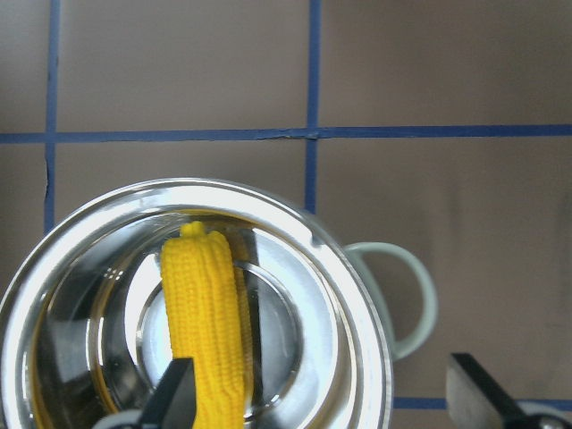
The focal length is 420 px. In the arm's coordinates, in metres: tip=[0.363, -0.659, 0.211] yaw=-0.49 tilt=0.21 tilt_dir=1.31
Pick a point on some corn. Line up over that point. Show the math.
Corn: at (203, 298)
Spot straight below the gripper: (316, 310)
Gap right in the picture ≈ -0.076 m
Gap up in the picture ≈ 0.015 m
Picture right, in the arm's axes = (cos(yaw), sin(yaw)) = (cos(-0.49), sin(-0.49)) = (0.882, -0.471)
Picture up, in the arm's axes = (-sin(yaw), cos(yaw)) = (0.471, 0.882)
Move = gap right × picture right + gap up × picture up = -0.076 × (0.882, -0.471) + 0.015 × (0.471, 0.882) = (-0.060, 0.049) m
Target = tip + move = (0.363, -0.659) + (-0.060, 0.049) = (0.303, -0.610) m
Length of the move = √((-0.060)² + 0.049²) = 0.077 m
Already lined up (within 0.02 m)? 0.077 ≥ 0.02, so no
